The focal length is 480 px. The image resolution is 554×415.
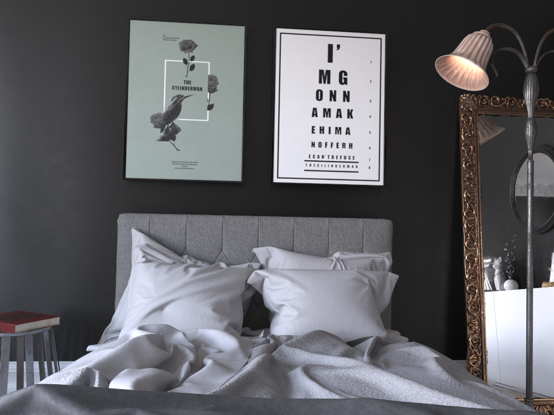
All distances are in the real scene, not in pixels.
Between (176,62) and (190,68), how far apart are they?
103 millimetres

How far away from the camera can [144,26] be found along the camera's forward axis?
10.4 feet

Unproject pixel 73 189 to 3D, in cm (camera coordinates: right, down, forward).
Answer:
(-134, -18, 316)

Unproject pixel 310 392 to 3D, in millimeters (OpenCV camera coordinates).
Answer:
(108, 563, 1538)

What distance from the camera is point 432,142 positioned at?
11.1 feet

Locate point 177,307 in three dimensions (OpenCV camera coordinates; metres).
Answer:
(-0.51, 0.46, 2.44)

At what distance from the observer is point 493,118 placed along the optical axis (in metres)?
3.38

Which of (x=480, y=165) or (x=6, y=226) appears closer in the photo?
(x=6, y=226)

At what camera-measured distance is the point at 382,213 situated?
131 inches

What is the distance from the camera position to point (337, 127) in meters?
3.27

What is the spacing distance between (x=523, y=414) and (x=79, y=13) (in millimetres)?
3332

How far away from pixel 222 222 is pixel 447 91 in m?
1.84

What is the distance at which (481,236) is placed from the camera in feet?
10.7

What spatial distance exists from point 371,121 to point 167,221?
5.00ft

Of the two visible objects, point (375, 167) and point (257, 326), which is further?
point (375, 167)

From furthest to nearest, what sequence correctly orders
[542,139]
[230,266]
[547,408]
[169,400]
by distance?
1. [542,139]
2. [547,408]
3. [230,266]
4. [169,400]

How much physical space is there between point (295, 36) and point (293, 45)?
64 millimetres

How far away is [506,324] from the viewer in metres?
3.22

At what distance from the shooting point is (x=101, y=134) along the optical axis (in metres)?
3.18

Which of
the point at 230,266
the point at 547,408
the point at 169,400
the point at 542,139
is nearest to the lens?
the point at 169,400

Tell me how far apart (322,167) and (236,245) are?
79cm

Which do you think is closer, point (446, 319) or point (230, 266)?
point (230, 266)

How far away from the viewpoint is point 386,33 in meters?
3.31
